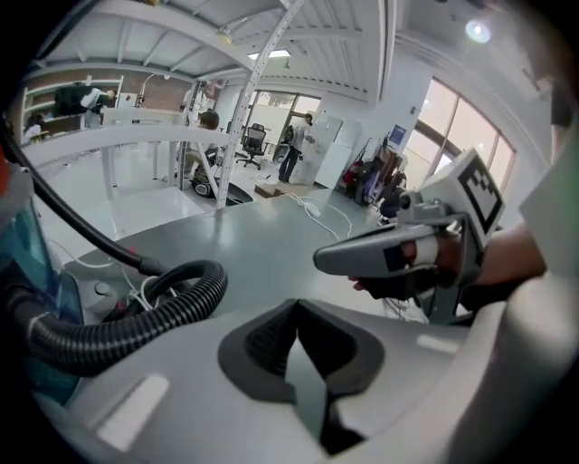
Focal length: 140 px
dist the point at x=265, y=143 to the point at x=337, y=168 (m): 2.09
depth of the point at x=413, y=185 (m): 2.73
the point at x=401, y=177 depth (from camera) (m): 2.40
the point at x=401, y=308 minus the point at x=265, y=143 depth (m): -2.79
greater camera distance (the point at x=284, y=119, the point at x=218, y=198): point at x=284, y=119
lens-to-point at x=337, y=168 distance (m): 2.81
